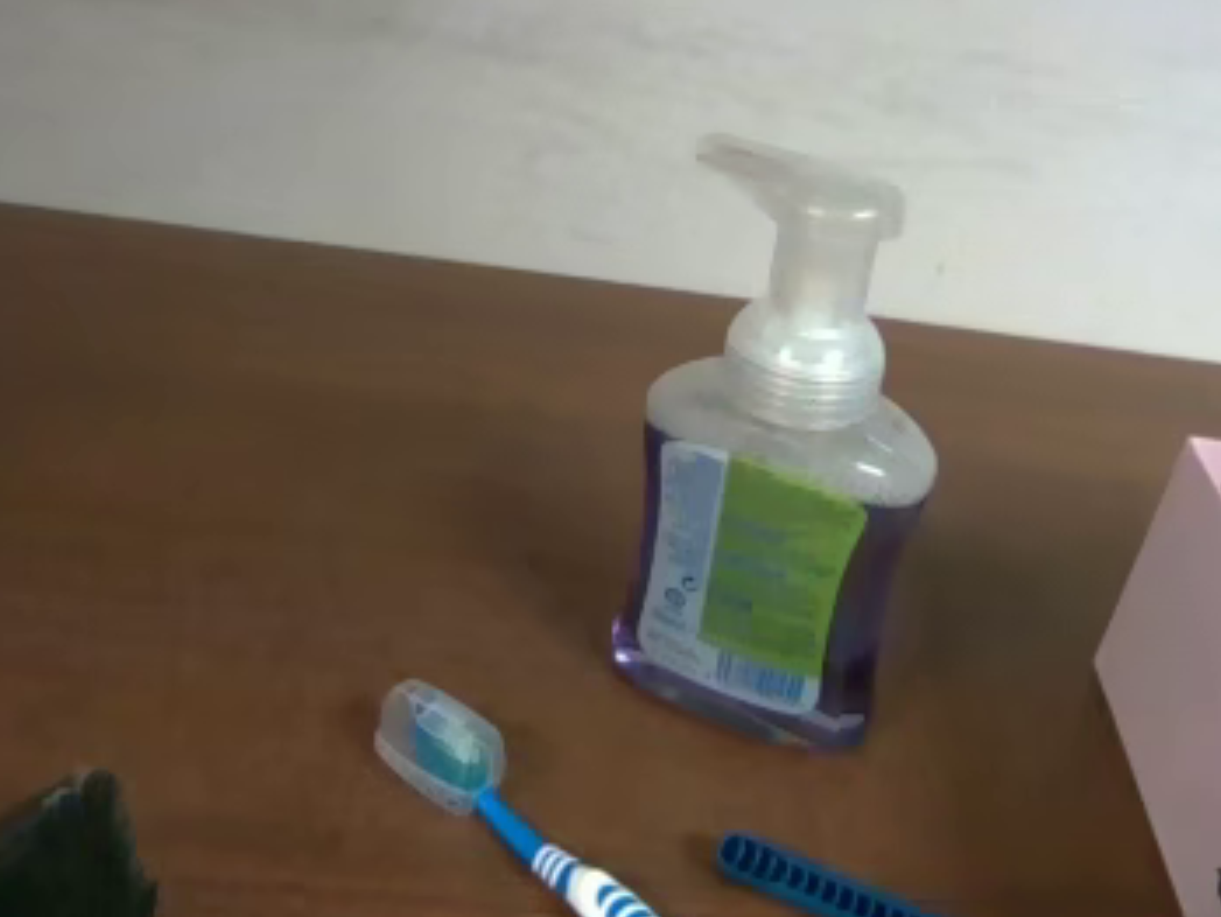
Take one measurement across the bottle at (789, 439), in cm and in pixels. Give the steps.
True size: about 16.3 cm
Edge pixels: (729, 723), (847, 172)
Apparent size = sqrt((847 - 729)^2 + (723 - 172)^2) = 563 px
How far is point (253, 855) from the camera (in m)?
0.283
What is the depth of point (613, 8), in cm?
55.7
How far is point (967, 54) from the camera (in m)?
0.566
